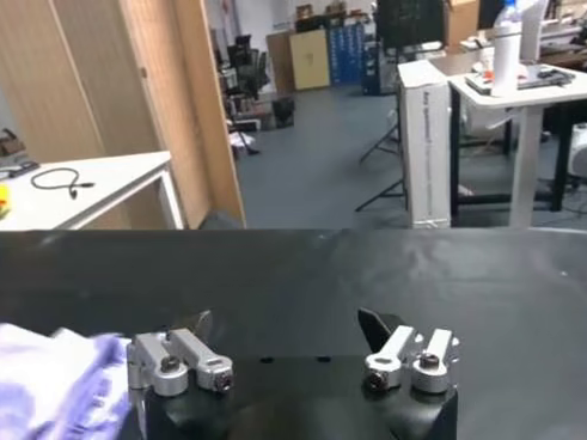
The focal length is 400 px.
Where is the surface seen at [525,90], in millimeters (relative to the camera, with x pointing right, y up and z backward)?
(688, 385, -1214)

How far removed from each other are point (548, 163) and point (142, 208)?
2577 millimetres

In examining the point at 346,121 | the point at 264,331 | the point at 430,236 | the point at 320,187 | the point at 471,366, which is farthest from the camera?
the point at 346,121

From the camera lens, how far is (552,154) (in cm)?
274.6

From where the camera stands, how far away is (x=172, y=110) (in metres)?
2.180

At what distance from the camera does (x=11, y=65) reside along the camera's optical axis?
2114 mm

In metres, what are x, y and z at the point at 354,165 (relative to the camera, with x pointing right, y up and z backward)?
(0.511, 0.460, -3.391)

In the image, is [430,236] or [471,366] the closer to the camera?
[471,366]

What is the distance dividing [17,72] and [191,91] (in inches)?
38.60

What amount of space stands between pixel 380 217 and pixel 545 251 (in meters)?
1.990

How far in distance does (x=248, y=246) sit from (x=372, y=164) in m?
2.890

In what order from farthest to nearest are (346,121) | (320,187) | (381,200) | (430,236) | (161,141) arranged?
(346,121) → (320,187) → (381,200) → (161,141) → (430,236)

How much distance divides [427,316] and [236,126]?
4.597 meters

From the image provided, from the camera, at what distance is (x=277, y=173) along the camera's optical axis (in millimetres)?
3517

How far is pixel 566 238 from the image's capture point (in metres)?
0.494

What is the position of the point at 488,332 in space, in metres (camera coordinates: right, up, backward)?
(0.182, -0.106, -0.377)

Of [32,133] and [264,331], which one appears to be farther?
[32,133]

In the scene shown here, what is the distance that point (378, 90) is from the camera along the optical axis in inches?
246.34

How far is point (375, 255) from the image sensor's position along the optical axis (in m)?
0.523

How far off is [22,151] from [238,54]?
3.436 m

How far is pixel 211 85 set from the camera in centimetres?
213.4

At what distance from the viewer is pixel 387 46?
6.712 feet

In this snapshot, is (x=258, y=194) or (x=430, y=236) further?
(x=258, y=194)
